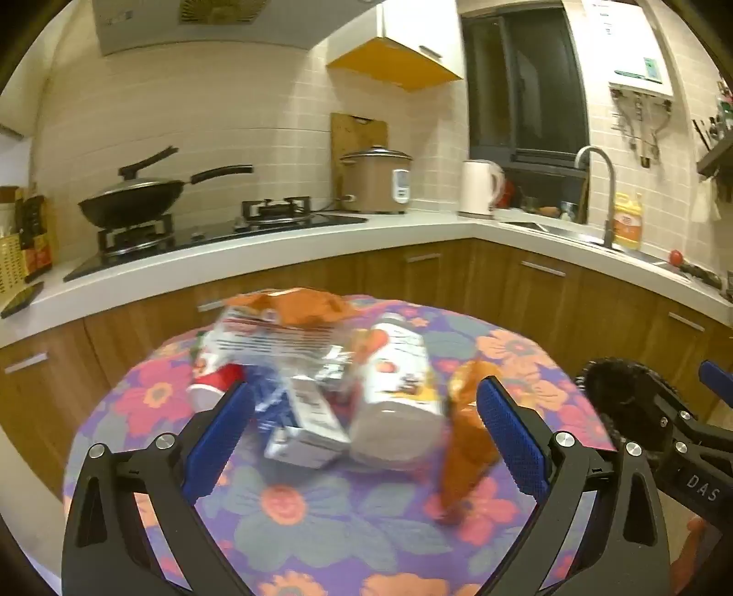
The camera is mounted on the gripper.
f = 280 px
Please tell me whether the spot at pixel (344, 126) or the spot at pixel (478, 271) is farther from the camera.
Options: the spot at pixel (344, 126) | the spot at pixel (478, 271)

the spot at pixel (344, 126)

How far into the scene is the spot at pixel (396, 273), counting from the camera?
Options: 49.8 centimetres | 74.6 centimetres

74.6 centimetres

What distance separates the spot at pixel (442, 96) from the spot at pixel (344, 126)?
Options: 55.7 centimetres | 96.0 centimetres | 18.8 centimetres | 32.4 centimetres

55.7 centimetres

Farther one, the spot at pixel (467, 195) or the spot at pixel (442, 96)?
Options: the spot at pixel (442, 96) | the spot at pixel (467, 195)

the spot at pixel (442, 96)

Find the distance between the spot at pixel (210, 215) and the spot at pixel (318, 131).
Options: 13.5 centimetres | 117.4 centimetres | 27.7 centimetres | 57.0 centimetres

57.0 centimetres

